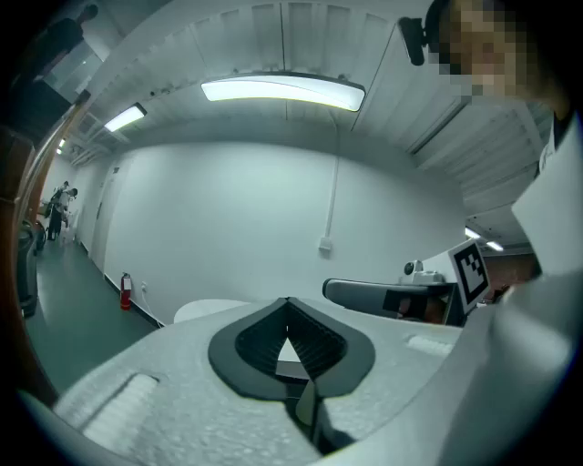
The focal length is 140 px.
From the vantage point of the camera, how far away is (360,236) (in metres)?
1.07

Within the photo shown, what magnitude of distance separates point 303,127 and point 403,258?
1.62 metres

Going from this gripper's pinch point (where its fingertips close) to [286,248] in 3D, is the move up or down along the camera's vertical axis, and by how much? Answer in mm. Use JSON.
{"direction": "down", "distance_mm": 86}

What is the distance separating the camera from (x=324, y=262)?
1.05 m

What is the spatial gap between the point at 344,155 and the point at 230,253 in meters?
1.39

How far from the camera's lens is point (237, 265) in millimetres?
1072

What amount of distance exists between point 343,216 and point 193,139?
1.94m

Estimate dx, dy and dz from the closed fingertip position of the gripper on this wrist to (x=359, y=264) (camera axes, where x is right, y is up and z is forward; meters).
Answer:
(0.550, -0.218, 0.926)

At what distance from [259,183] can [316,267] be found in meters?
0.87

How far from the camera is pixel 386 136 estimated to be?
1.16m

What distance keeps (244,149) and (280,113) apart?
58.4 cm

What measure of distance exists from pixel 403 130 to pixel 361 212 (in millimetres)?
1072

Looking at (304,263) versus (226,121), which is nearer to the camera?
(304,263)

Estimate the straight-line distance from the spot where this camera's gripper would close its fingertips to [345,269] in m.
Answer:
1.05

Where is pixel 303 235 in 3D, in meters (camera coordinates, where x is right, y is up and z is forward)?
(0.102, -0.032, 1.082)

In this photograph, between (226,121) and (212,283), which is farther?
(226,121)

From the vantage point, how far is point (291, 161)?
118.8 cm

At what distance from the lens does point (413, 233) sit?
1.07 metres

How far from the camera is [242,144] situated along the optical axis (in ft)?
4.09

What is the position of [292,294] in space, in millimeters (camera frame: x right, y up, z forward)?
(15, -494, 1014)

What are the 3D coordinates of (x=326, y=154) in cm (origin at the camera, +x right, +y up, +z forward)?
(34.1, 73.8, 119.0)

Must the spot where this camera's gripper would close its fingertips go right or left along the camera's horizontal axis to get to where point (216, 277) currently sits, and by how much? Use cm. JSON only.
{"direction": "left", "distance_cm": 65.0}

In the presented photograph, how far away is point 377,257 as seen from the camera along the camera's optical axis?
40.99 inches

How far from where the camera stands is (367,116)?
102.7 cm
